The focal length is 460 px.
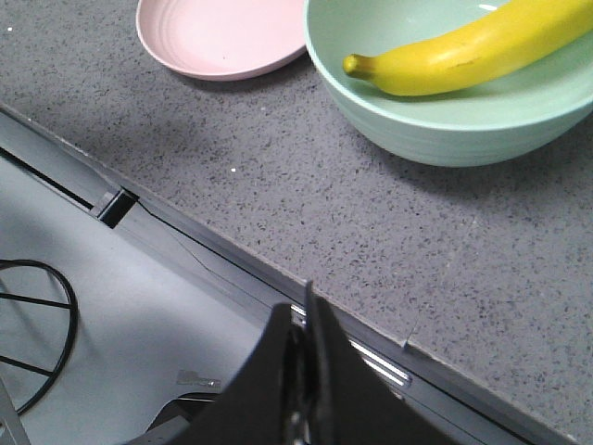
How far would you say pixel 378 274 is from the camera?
300 mm

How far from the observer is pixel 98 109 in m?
0.42

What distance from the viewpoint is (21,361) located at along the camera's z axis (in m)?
1.27

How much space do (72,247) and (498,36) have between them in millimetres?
1384

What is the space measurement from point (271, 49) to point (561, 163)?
9.74 inches

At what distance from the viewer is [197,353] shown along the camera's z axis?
118.9 cm

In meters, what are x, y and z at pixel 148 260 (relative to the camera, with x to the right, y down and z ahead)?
(-0.422, 0.143, 1.333)

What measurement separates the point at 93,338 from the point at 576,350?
4.102 ft

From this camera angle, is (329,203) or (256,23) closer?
(329,203)

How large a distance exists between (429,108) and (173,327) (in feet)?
3.48

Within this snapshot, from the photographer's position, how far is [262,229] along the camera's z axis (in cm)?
33.1

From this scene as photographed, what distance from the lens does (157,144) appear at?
38.5cm

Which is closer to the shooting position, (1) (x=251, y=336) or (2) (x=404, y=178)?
(2) (x=404, y=178)

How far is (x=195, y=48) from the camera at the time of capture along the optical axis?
16.69 inches

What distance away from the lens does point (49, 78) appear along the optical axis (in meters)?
0.45

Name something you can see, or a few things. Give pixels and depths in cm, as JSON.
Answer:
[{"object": "grey ledge", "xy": [139, 306], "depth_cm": 127.5}, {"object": "banana", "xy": [462, 57], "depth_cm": 30.5}, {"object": "green bowl", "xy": [445, 130], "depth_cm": 22.9}]

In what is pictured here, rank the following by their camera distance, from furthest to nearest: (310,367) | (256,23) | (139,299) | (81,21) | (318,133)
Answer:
(139,299) → (81,21) → (256,23) → (318,133) → (310,367)

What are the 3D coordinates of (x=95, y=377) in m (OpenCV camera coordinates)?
(-0.516, 0.433, 1.204)
